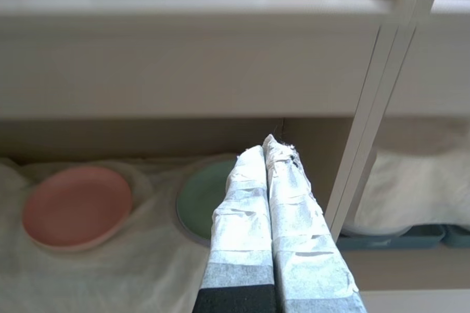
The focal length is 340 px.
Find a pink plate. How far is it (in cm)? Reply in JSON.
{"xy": [77, 208], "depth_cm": 63.9}
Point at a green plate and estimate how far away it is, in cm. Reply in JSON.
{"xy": [200, 198], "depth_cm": 64.2}
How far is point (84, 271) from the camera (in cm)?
56.8
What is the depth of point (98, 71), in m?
0.28
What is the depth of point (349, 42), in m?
0.27
